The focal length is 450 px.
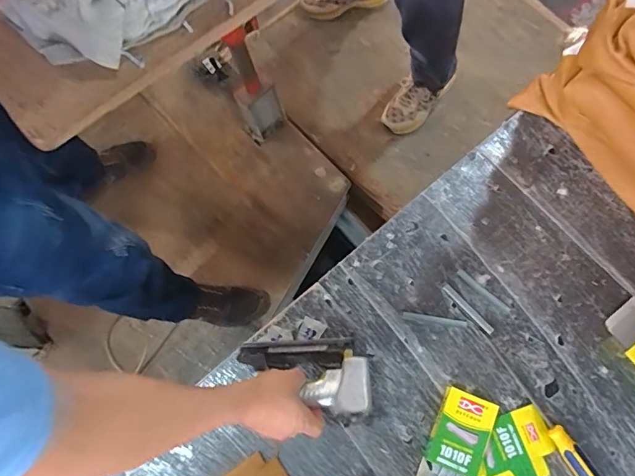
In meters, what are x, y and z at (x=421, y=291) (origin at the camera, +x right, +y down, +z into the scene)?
(0.170, 0.087, 0.715)

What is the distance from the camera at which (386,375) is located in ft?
2.247

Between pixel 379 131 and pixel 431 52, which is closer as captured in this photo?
pixel 431 52

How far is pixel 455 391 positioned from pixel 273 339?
11.28 inches

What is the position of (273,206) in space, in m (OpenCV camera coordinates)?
(-0.116, -0.085, 1.303)

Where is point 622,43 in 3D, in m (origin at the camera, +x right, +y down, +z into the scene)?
(0.376, -0.239, 0.533)

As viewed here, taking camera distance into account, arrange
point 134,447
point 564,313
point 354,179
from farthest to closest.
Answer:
1. point 354,179
2. point 564,313
3. point 134,447

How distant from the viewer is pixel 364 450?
0.655 meters

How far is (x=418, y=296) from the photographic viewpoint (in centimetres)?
71.3

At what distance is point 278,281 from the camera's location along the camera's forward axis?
1.233 m

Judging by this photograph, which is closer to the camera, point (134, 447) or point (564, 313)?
point (134, 447)

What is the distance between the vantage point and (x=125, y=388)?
43.2cm

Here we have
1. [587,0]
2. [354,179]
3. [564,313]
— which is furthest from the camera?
[587,0]

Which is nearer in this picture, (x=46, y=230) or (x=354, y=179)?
(x=46, y=230)

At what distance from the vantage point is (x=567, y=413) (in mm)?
633

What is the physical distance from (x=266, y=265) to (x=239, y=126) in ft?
1.390

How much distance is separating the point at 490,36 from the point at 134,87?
1.288 meters

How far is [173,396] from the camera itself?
459 mm

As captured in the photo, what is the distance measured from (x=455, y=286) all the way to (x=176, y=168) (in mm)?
942

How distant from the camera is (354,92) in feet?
4.848

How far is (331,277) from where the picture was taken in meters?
0.739

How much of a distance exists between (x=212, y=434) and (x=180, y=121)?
979mm

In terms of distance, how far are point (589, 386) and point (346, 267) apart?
41.9 cm
